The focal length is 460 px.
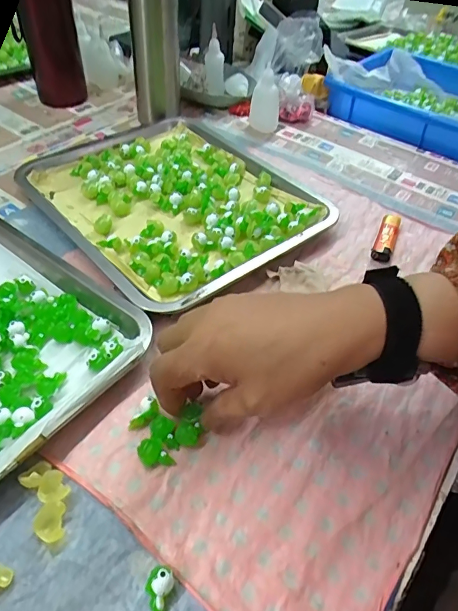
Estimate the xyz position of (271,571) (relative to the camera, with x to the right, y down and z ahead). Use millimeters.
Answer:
(26, 162, 279)

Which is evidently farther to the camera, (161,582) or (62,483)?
(62,483)

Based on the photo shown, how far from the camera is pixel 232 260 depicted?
0.449 m

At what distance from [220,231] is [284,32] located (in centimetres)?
42.3

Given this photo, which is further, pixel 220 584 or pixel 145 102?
pixel 145 102

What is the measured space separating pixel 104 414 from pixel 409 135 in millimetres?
562

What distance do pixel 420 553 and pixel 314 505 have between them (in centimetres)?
7.4

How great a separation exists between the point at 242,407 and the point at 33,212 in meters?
0.356

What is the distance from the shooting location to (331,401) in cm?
36.5

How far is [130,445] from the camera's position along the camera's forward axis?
12.91 inches

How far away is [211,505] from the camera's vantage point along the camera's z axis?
307 millimetres

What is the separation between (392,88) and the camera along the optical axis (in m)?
0.765

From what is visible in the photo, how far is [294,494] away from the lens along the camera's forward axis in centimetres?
31.3

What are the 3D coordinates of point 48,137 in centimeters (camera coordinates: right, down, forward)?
(-24.9, -23.2, 62.9)

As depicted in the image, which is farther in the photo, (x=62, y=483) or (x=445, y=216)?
(x=445, y=216)

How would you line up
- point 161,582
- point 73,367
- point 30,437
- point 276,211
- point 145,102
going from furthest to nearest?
point 145,102 → point 276,211 → point 73,367 → point 30,437 → point 161,582

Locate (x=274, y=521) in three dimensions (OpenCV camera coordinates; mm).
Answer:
(30, 143, 301)

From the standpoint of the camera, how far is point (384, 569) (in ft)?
0.955

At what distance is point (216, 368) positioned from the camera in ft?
0.906

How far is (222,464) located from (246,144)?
1.474ft

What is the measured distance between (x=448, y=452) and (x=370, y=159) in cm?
40.6

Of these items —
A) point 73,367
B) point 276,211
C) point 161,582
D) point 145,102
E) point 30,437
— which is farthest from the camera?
point 145,102

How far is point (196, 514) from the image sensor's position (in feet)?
0.986
